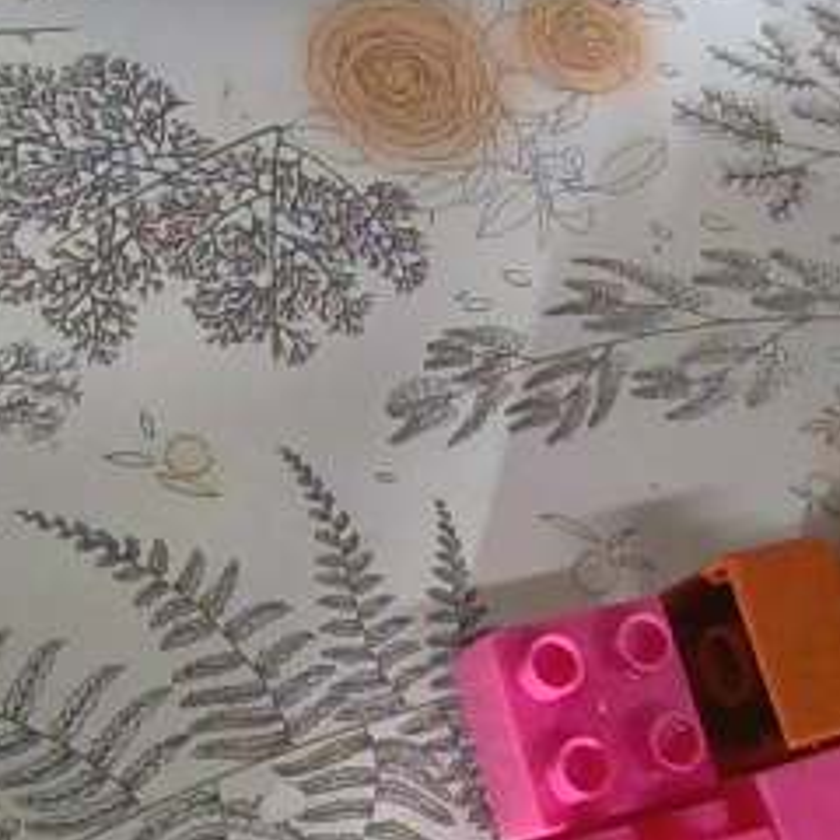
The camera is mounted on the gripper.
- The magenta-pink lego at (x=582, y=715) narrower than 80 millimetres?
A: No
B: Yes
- B
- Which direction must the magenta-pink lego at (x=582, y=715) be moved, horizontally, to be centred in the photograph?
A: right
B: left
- B
